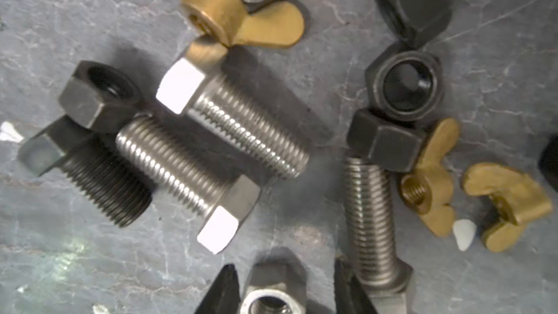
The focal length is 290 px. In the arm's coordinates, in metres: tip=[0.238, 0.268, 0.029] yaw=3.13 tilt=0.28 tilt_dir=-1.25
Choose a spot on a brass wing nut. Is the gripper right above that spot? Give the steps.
Brass wing nut: pixel (214, 10)
Spot straight below the gripper: (295, 243)
Gap right in the picture: about -0.024 m
Gap up in the picture: about 0.081 m
Picture right, in the arm's axes = (cos(yaw), sin(yaw)) = (cos(3.13), sin(3.13)) = (-1.000, 0.012)
Picture up, in the arm's axes = (-sin(yaw), cos(yaw)) = (-0.012, -1.000)
Move = gap right * picture right + gap up * picture up = -0.024 * (-1.000, 0.012) + 0.081 * (-0.012, -1.000) = (0.023, -0.081) m
Target = tip + move = (0.238, 0.268) + (0.023, -0.081) = (0.261, 0.187) m
Distance to move = sqrt(0.023^2 + (-0.081)^2) = 0.084 m
Lined up (within 0.02 m)? 0.084 >= 0.02, so no
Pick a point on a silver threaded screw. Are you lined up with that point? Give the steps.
Silver threaded screw: pixel (369, 208)
Spot straight below the gripper: (295, 243)
Gap right in the picture: about 0.025 m
Gap up in the picture: about 0.023 m
Picture right, in the arm's axes = (cos(yaw), sin(yaw)) = (cos(3.13), sin(3.13)) = (-1.000, 0.012)
Picture up, in the arm's axes = (-sin(yaw), cos(yaw)) = (-0.012, -1.000)
Move = gap right * picture right + gap up * picture up = 0.025 * (-1.000, 0.012) + 0.023 * (-0.012, -1.000) = (-0.025, -0.023) m
Target = tip + move = (0.238, 0.268) + (-0.025, -0.023) = (0.213, 0.245) m
Distance to move = sqrt((-0.025)^2 + (-0.023)^2) = 0.034 m
Lined up (within 0.02 m)? 0.034 >= 0.02, so no
